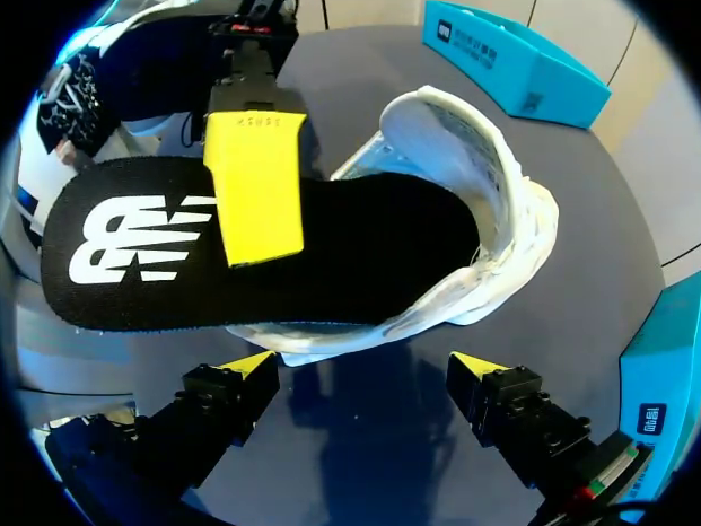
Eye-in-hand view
In terms of depth, which comes first from the camera: the point at (203, 400) or the point at (360, 387)?
The point at (203, 400)
I need to know which of the point at (199, 220) and the point at (359, 458) is farther from the camera.
The point at (359, 458)
does the point at (368, 412) exceed 90mm in distance from the camera
Reply YES or NO.
YES
